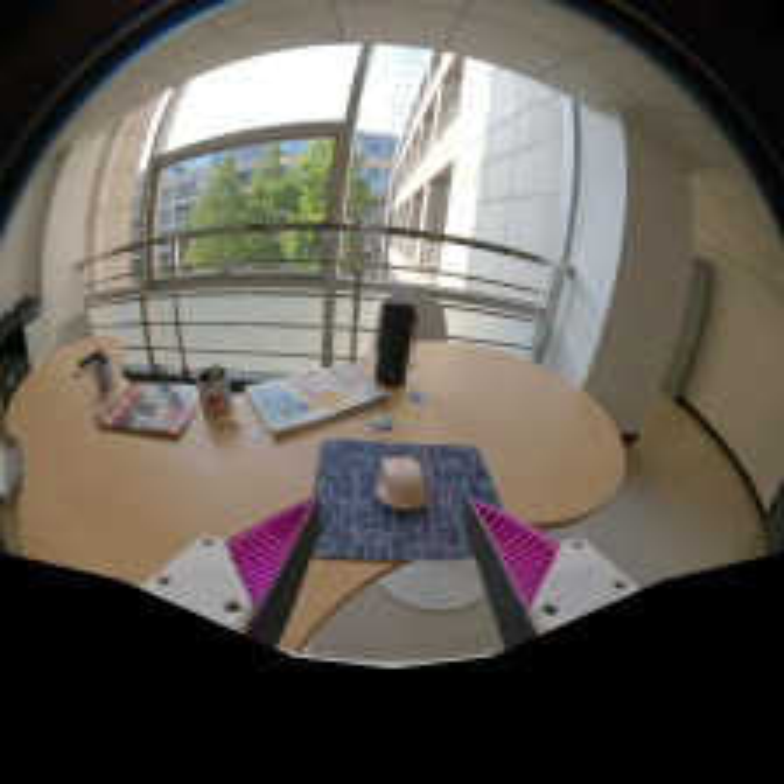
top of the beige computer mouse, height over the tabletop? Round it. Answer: 5 cm
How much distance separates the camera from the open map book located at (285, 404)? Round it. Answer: 63 cm
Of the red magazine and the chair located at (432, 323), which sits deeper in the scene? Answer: The chair
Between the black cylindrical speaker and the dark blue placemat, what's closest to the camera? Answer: The dark blue placemat
